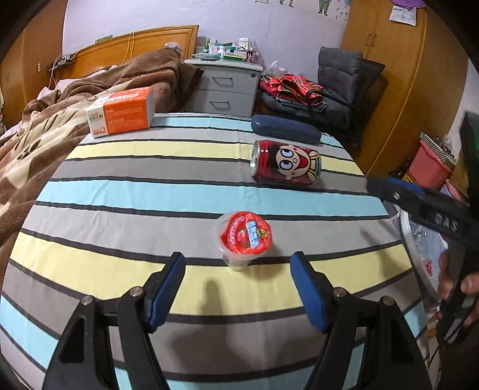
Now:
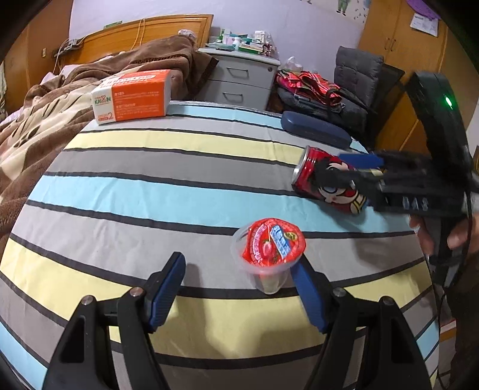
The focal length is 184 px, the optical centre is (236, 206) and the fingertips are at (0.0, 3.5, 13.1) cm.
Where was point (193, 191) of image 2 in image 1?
[167, 186]
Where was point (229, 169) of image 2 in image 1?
[198, 168]
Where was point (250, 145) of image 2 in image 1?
[219, 147]
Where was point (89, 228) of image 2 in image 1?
[88, 218]
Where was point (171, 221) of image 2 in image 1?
[148, 209]
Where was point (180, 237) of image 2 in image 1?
[154, 220]
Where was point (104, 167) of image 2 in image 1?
[99, 172]
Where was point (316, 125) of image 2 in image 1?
[284, 125]
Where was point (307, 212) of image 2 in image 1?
[263, 198]
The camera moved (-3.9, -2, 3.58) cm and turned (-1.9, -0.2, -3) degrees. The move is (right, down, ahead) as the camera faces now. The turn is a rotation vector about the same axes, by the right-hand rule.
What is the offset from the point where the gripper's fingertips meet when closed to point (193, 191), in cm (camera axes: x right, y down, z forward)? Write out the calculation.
Match in image 1: (167, 186)
Lens distortion: too large to triangulate
Depth by eye ≈ 16.8 cm
Right of the camera ≈ -4.1 cm
Down from the camera ≈ -1.4 cm
From the fingertips = (right, down, depth) - fingertips = (-4.1, -1.4, 16.8) - (0.0, 3.5, 13.1) = (-4.1, -4.9, 3.7) cm
Would closing now pinch that exact spot? no
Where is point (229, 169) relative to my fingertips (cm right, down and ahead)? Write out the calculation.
Match in image 1: (198, 168)
Lens distortion: too large to triangulate
Depth by eye ≈ 19.6 cm
Right of the camera = (x - centre x) × depth / focal length = (229 - 236) × 19.6 / 184 = -0.7 cm
Down from the camera = (y - centre y) × depth / focal length = (169 - 206) × 19.6 / 184 = -3.9 cm
From the fingertips = (right, down, depth) - fingertips = (-0.7, -3.9, 19.6) - (0.0, 3.5, 13.1) = (-0.7, -7.4, 6.5) cm
Would closing now pinch that exact spot? no
